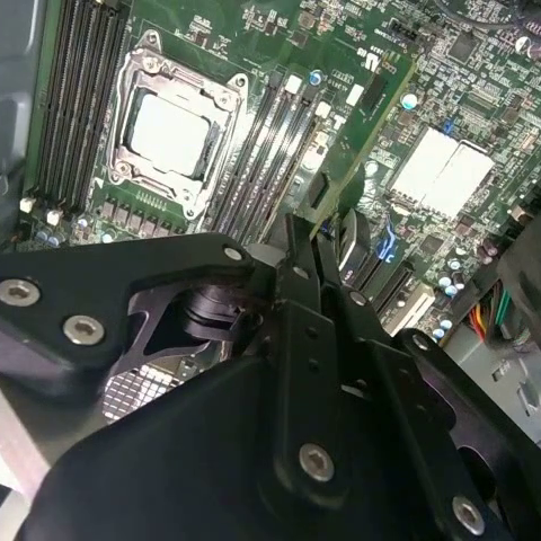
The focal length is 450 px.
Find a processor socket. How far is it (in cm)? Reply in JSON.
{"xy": [176, 118], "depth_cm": 26.8}
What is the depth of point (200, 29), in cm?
24.8
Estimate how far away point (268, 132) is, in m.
0.270
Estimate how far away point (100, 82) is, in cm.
26.8
